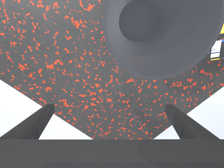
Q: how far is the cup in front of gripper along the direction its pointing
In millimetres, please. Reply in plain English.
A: Depth-wise, along the approach, the cup lies in front of the fingers by 98 mm.
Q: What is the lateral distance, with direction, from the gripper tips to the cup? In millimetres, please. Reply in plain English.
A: The lateral offset of the cup from the gripper fingertips is 67 mm right.
